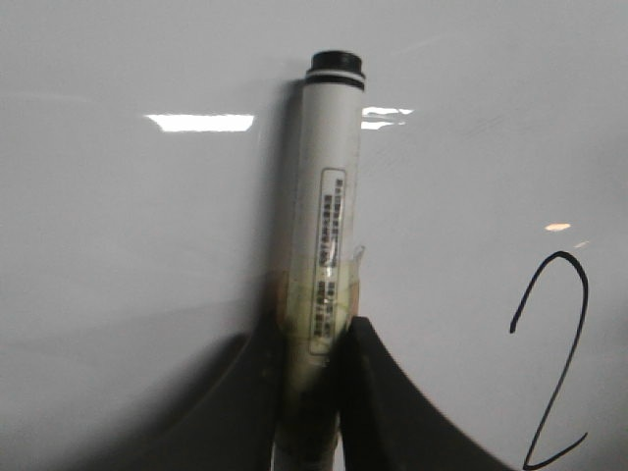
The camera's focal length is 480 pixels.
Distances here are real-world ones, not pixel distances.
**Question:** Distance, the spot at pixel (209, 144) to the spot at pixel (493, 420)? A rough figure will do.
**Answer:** 5 in.

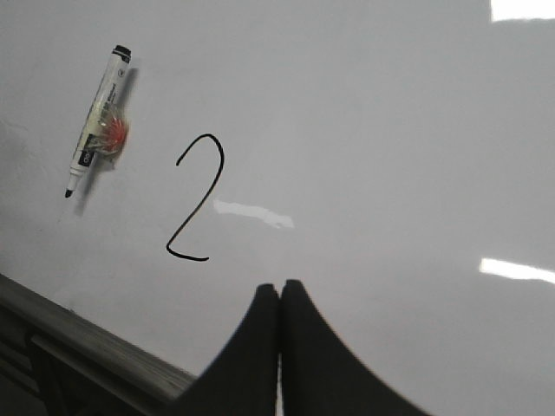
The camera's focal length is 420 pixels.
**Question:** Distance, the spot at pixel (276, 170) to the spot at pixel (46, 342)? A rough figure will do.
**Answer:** 11 in.

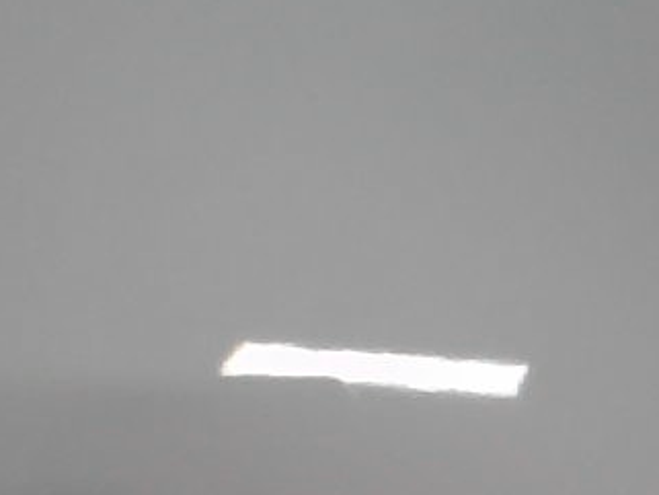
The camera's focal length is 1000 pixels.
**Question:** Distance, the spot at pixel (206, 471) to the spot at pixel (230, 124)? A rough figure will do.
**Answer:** 3 in.

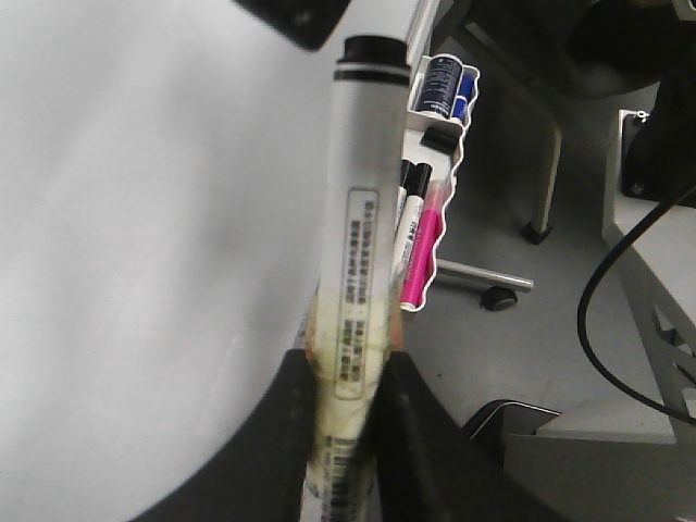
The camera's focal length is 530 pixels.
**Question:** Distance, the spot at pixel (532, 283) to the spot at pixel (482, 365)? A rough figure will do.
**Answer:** 8 in.

